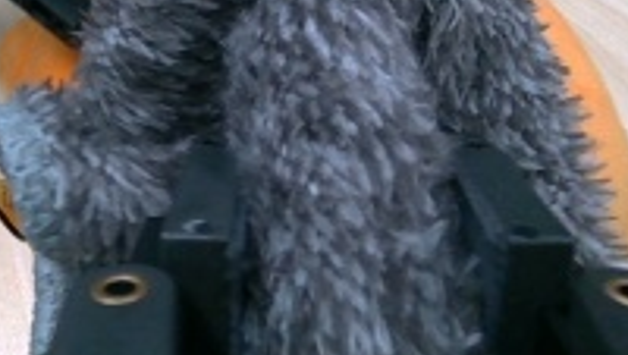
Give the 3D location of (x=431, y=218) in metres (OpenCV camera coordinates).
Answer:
(0.012, 0.004, 0.074)

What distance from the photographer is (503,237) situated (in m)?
0.07

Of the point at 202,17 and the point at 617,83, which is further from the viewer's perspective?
the point at 617,83

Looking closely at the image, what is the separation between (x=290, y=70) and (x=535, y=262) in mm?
33

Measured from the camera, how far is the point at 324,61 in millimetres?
77

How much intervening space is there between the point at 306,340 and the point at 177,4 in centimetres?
4.6

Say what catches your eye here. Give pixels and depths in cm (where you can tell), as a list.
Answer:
- cloth [343,51]: 7.7 cm
- orange plush [595,120]

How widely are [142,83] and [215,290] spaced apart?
3.5 cm

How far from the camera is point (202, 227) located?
0.07m

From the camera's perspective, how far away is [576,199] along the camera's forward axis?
98mm

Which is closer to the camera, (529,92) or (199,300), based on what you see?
(199,300)

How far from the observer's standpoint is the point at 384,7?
81 mm

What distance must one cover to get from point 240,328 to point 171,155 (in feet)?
0.10

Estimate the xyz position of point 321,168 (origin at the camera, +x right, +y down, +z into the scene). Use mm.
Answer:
(1, -1, 73)

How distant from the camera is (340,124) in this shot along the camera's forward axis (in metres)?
0.07

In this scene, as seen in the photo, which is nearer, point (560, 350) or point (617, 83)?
point (560, 350)

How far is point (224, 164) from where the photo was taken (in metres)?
0.08

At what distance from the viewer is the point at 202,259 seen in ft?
0.22
